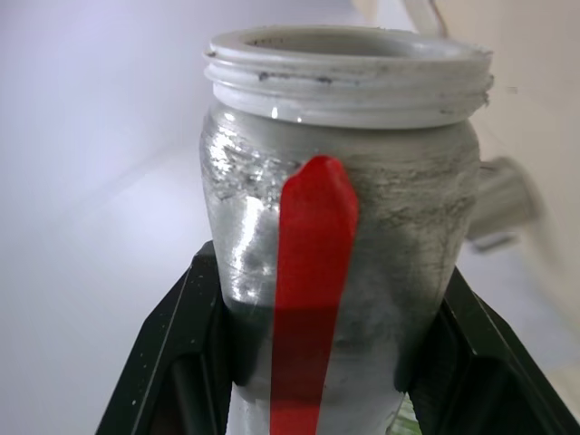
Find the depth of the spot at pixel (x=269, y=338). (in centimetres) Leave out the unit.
6.1
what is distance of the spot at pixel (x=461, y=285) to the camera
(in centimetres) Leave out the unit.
7.0
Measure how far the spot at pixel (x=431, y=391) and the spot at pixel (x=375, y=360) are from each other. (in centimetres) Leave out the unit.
1.6
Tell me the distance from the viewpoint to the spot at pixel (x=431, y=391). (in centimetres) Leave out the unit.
6.8
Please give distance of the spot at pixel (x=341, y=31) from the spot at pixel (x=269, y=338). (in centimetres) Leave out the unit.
5.9
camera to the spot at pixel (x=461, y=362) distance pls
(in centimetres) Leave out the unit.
5.9
